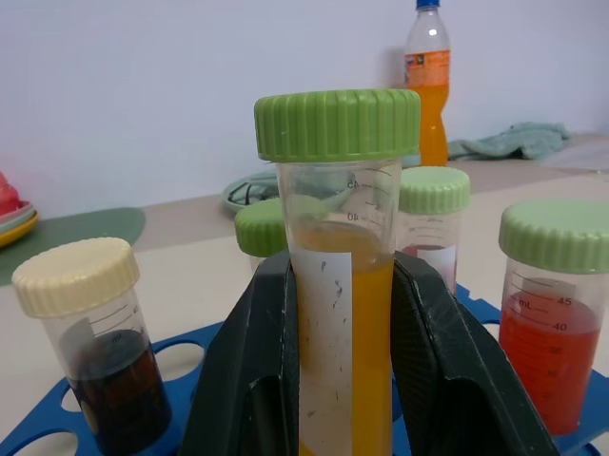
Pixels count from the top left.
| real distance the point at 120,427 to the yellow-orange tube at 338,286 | 10.9 cm |
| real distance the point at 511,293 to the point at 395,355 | 6.4 cm |
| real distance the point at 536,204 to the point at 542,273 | 2.6 cm |
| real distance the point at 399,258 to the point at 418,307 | 1.8 cm |
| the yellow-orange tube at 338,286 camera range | 7.8 cm |
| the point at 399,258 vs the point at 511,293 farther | the point at 511,293 |
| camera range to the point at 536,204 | 12.3 cm |
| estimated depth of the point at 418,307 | 7.1 cm |
